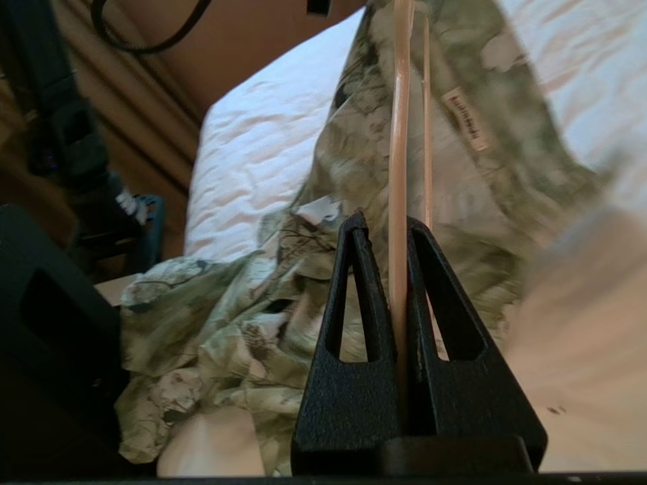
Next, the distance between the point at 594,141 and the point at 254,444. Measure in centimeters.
around 42.0 cm

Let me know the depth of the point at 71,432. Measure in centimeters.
around 40.3 cm

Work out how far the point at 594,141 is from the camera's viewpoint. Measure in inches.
around 15.3 in

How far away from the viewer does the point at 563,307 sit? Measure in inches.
around 12.3 in

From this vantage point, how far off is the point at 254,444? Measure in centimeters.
around 38.7 cm

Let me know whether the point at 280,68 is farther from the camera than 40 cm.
yes

